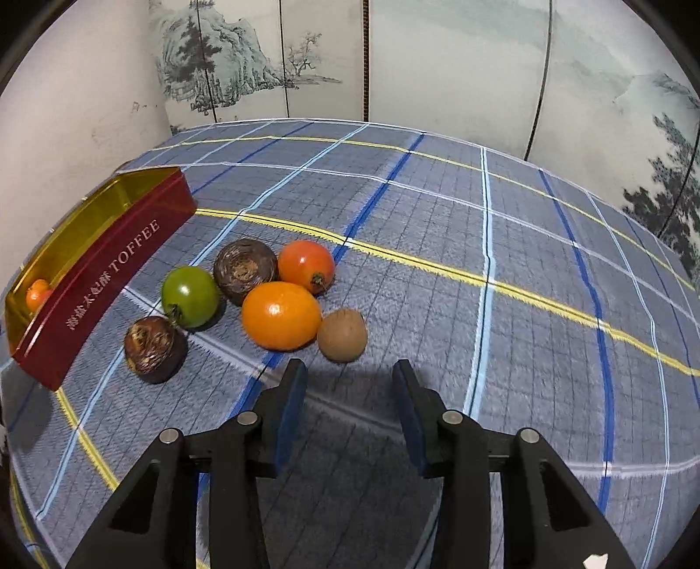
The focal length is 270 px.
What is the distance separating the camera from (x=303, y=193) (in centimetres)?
24.3

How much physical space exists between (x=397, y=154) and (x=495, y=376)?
0.964 feet

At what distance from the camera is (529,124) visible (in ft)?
1.604

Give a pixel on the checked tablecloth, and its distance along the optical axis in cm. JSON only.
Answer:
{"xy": [437, 218], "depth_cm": 21.4}

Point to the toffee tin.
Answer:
(104, 262)

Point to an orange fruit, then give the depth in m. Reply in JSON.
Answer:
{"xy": [281, 315], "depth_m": 0.120}

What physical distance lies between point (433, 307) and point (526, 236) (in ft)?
0.455

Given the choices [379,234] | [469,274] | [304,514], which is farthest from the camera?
[379,234]

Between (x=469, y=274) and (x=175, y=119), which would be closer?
(x=469, y=274)

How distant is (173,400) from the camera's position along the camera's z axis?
0.381ft

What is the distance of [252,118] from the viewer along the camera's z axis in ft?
3.410

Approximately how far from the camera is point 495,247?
0.190 meters

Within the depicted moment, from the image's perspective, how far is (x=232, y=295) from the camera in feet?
0.472

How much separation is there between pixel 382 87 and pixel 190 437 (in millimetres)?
860

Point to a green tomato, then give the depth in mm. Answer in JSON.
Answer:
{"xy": [190, 296], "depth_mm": 126}

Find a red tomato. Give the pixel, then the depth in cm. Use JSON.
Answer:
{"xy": [306, 266], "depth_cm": 14.4}

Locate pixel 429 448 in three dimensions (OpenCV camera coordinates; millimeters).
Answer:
(23, 43, 65)

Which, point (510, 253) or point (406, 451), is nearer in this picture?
point (406, 451)

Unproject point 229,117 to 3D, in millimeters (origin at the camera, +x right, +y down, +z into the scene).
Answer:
(-616, -937, 1070)

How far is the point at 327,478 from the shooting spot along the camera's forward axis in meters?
0.097

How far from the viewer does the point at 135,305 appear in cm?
15.8

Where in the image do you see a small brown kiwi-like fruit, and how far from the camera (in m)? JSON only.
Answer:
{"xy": [341, 335], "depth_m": 0.121}

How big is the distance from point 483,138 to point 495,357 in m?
0.735
